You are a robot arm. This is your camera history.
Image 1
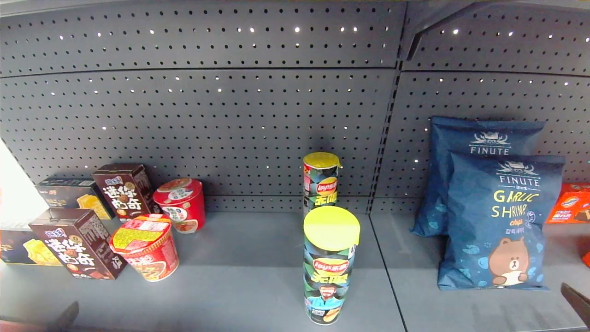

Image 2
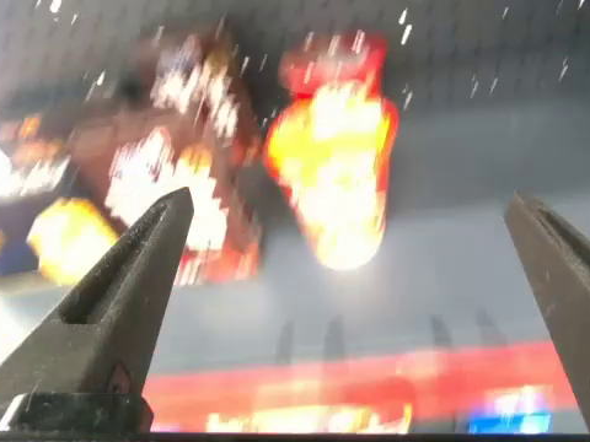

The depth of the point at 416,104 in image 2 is forty-four centimetres.
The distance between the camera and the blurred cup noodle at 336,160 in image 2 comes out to twenty-seven centimetres.
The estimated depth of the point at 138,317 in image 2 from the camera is nine centimetres.
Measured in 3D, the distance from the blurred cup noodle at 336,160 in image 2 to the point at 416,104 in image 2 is twenty-two centimetres.
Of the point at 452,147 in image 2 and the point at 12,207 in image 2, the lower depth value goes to the point at 12,207 in image 2.
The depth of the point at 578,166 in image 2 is thirty-four centimetres.
